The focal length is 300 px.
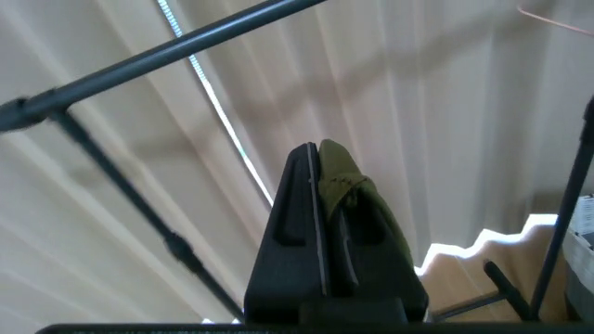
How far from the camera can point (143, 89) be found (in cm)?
63.2

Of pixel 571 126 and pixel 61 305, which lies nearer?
pixel 571 126

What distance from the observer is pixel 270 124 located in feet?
2.343

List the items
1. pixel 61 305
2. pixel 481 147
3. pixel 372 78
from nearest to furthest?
1. pixel 372 78
2. pixel 481 147
3. pixel 61 305

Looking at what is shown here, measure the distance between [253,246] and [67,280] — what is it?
0.591 meters

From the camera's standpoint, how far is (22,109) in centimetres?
33.6

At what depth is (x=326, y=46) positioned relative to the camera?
0.633 metres

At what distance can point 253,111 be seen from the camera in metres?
0.681

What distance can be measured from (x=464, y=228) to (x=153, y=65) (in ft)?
3.597

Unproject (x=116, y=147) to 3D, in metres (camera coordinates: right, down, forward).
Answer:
(-0.375, -0.043, 0.656)

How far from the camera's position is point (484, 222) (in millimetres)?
1037

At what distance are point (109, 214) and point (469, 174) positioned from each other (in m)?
1.027

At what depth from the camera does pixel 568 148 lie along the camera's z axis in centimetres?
87.3

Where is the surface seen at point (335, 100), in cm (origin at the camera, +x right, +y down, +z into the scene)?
(10.6, -15.4, 70.3)

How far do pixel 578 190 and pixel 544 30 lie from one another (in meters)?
0.348

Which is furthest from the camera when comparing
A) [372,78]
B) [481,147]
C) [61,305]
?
[61,305]

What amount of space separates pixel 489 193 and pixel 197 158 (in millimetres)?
891

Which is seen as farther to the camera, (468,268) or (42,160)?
(468,268)

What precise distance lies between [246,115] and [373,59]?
11.88 inches

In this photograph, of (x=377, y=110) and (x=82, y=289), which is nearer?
(x=377, y=110)

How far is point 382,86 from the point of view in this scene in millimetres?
689

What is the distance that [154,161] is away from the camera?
2.299 ft

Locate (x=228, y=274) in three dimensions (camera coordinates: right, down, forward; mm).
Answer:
(-199, 349, 985)
